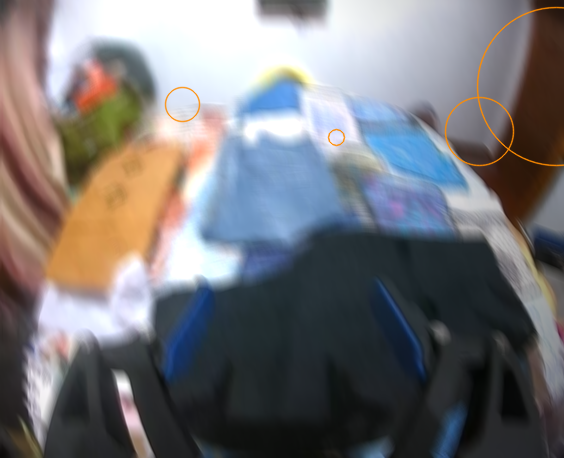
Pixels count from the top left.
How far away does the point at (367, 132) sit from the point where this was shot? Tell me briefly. Depth: 628 millimeters.
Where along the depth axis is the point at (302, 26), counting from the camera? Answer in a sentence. It's about 1019 millimeters away.
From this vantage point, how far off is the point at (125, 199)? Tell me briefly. 509 millimeters or so.
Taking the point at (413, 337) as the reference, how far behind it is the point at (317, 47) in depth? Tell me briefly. Around 1064 millimeters, I think.
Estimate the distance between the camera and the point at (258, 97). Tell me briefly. About 700 millimeters.
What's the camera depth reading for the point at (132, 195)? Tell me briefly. 518 millimeters or so.
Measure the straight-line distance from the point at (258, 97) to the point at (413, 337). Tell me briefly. Straight line: 802 millimeters.
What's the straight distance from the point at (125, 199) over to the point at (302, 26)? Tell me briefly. Close to 1339 millimeters.
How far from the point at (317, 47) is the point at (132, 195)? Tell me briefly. Roughly 1339 millimeters in a straight line.
